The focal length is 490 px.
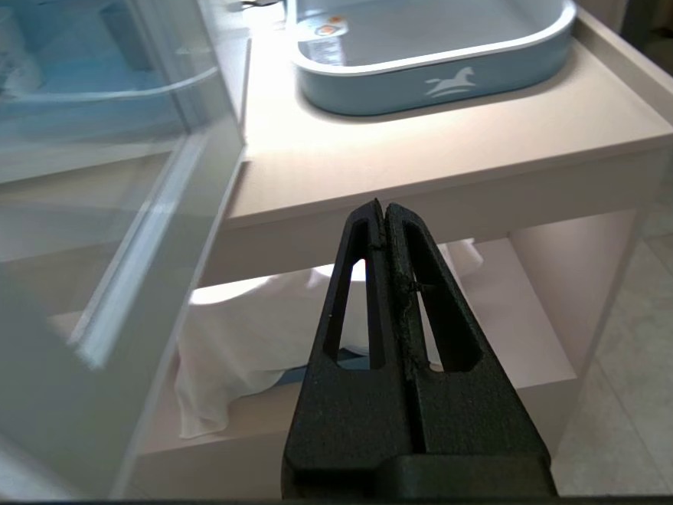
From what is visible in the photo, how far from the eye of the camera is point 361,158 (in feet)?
1.713

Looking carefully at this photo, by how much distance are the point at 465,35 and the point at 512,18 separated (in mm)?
70

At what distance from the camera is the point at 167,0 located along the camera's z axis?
1.343 feet

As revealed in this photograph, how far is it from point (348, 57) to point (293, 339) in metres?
0.441

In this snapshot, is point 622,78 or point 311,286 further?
point 311,286

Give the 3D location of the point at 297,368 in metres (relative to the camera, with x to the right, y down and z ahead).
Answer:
(-0.070, 0.206, 0.881)

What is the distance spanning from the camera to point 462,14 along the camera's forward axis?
71.7cm

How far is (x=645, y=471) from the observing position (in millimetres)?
1076

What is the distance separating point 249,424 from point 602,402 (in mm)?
857

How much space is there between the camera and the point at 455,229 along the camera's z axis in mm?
534

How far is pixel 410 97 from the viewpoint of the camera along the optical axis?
1.840 ft

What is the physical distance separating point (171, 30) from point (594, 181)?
43.3 centimetres

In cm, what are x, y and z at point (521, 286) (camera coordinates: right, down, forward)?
(36.3, 6.8, 96.9)

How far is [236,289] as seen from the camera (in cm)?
75.8

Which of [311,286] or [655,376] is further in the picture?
[655,376]

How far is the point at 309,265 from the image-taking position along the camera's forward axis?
0.552 metres

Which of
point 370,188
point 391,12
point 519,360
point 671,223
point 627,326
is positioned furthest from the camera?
point 671,223

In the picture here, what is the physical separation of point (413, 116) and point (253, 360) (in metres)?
0.485

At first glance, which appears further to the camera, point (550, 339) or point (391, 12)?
point (550, 339)

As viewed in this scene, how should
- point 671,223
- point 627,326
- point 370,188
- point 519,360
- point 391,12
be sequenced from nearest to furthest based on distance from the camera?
point 370,188, point 391,12, point 519,360, point 627,326, point 671,223

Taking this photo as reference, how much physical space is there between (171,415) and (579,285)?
0.729m

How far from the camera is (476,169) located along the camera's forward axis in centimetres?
48.0

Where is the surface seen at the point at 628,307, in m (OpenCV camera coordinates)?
(0.795, 0.150, 1.334)
